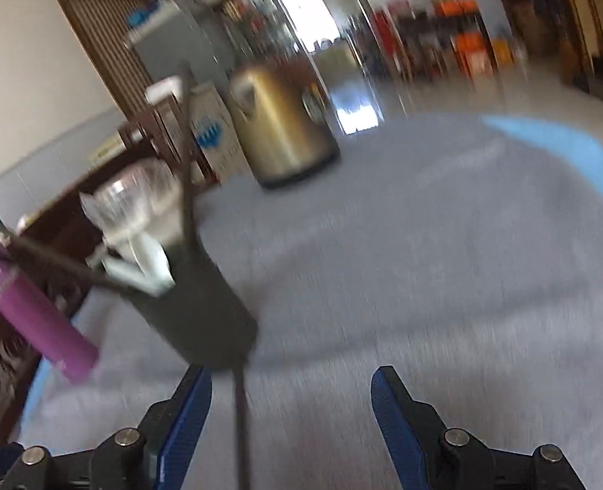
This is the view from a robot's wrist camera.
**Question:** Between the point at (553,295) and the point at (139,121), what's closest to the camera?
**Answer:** The point at (553,295)

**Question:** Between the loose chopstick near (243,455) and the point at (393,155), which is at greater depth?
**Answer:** The point at (393,155)

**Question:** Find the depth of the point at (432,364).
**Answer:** About 7.7 inches

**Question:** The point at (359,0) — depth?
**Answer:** About 138.3 inches

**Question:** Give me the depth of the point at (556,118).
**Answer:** About 64.3 inches

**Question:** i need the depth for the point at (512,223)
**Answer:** About 10.3 inches

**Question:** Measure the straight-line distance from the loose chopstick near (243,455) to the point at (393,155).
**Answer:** About 17.1 inches

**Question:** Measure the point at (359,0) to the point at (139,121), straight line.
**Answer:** About 140.9 inches

